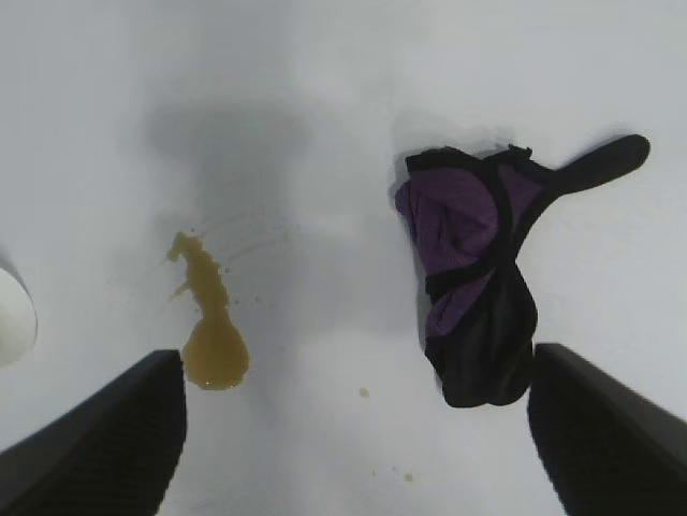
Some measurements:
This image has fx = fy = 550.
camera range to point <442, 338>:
26.9 centimeters
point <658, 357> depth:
26.3 centimeters
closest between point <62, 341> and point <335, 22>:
point <335, 22>
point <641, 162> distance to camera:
25.7 centimeters
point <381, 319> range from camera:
30.1 centimeters
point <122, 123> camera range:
35.3 centimeters
